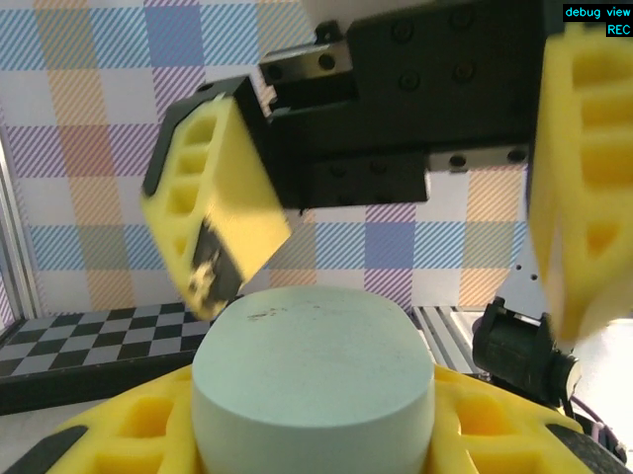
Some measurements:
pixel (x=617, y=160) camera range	69 mm
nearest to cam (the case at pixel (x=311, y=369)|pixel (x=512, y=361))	the case at pixel (x=311, y=369)
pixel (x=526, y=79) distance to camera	111 mm
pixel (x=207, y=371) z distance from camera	65 mm
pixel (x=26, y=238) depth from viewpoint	711 mm
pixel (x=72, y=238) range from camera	715 mm
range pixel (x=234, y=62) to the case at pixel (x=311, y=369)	648 mm
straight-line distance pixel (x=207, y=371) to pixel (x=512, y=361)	367 mm
